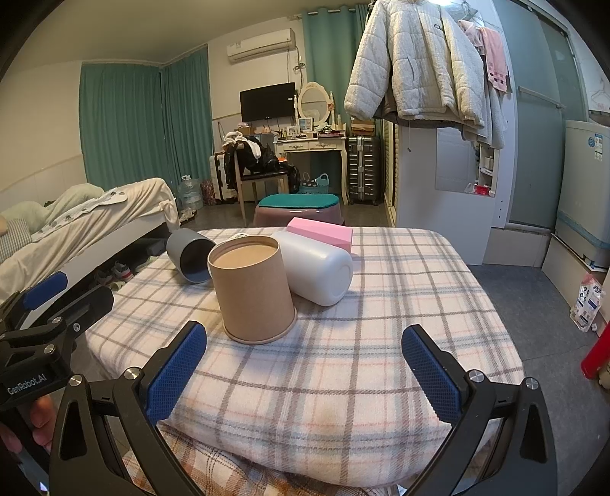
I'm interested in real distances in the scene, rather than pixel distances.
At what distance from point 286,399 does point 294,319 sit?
0.097 m

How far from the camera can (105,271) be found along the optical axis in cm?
124.4

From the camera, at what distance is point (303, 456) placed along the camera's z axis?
12.3 centimetres

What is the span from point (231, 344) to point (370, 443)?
166mm

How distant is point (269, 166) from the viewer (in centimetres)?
182.3

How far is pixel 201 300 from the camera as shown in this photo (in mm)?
296

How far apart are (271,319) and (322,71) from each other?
290.6cm

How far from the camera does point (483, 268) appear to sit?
3.763 feet

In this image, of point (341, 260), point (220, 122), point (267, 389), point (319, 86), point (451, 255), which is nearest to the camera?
point (267, 389)

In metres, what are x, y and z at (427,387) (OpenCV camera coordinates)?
(0.049, 0.052, 0.073)

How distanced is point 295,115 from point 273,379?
2.821 m

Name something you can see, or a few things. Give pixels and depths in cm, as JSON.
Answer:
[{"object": "white bottle", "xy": [318, 267], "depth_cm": 24.1}, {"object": "brown paper cup", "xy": [254, 290], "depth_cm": 20.5}, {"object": "plaid worktop", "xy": [381, 343], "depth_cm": 21.2}]

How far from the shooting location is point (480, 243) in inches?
44.24

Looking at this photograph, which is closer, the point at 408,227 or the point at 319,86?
the point at 408,227

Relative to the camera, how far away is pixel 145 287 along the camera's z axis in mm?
332

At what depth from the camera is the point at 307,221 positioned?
0.363 metres

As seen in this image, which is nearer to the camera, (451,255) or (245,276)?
(245,276)

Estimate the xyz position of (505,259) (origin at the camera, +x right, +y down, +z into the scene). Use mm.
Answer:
(1312, 21, 1122)
